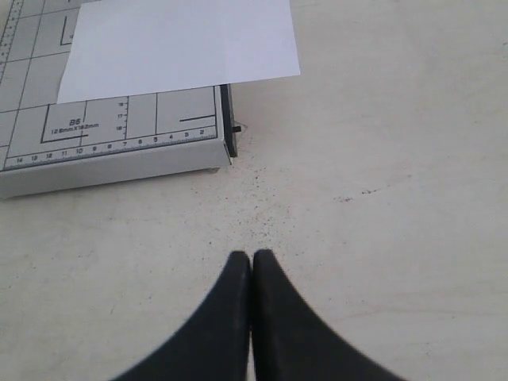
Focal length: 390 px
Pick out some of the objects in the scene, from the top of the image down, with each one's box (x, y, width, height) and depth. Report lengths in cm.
1. white paper sheet: [57, 0, 243, 103], 29.1 cm
2. gray paper cutter: [0, 0, 237, 198], 25.5 cm

